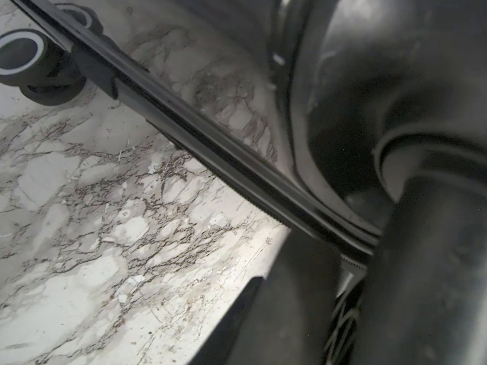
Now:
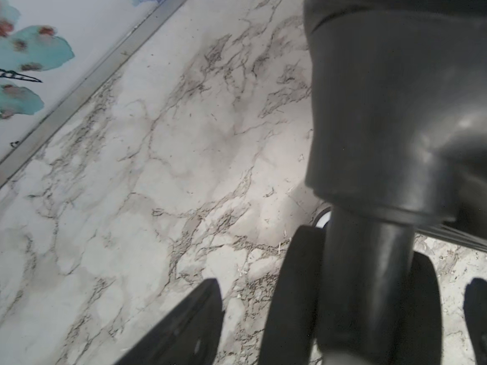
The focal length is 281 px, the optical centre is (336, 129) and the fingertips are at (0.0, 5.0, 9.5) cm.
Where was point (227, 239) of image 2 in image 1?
[58, 146]
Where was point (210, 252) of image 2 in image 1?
[33, 158]
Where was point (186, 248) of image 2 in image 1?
[0, 154]
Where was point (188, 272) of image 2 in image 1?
out of view
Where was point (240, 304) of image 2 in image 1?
[63, 209]
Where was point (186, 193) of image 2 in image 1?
[10, 98]
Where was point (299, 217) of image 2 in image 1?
[145, 129]
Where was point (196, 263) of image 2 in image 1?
[12, 169]
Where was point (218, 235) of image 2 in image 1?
[46, 142]
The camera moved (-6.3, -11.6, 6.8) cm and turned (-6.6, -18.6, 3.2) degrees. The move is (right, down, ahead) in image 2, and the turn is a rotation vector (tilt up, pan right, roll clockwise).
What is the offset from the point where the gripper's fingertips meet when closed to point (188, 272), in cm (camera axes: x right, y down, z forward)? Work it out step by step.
In image 1: out of view, so can't triangulate
Depth: about 29.1 cm
Right of the camera: about -15.3 cm
Down from the camera: about 13.8 cm
From the fingertips = (right, down, depth) - fingertips = (-15.3, 13.8, 29.1) - (0.0, 5.0, 9.5) = (-15.3, 8.8, 19.6) cm
Between the fingers? no
